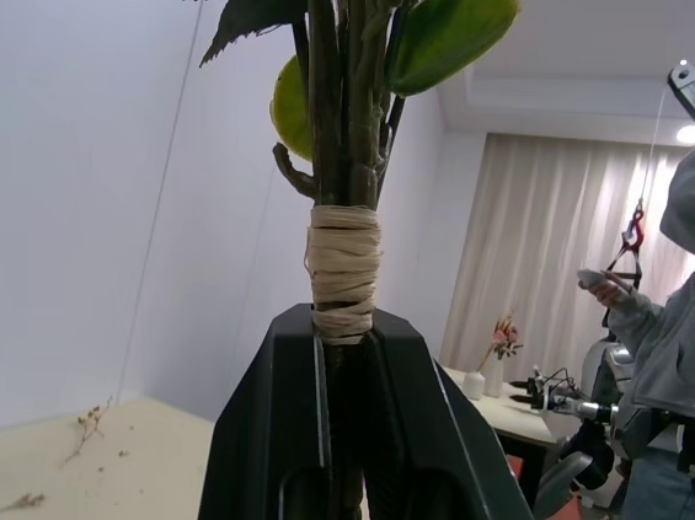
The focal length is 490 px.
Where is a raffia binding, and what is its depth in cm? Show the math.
Pixel: (343, 271)
Endpoints: (343, 207), (343, 344)
Apparent span = 344 − 207 = 137 px
Actual span ≈ 2.3 cm
Distance from the camera = focal length × actual span / apparent span = 490 × 2.3 / 137 = 8.2 cm
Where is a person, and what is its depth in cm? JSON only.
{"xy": [658, 362], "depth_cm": 102.7}
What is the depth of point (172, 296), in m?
0.861
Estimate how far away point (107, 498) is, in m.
0.517
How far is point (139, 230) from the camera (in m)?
0.765
